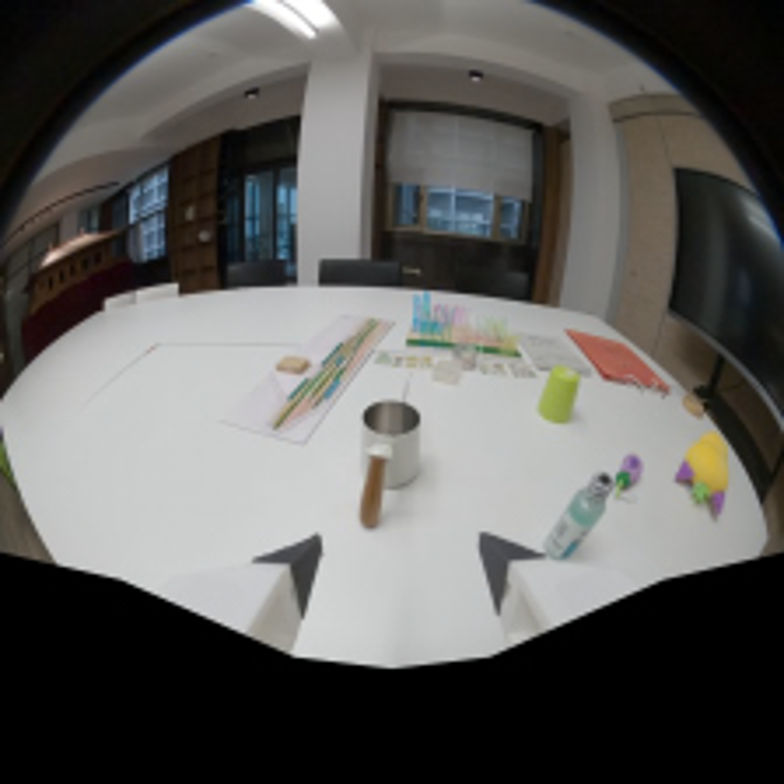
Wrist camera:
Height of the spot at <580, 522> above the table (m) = 0.075
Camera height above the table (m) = 0.305
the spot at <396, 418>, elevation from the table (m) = 0.069
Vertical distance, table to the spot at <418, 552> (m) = 0.000
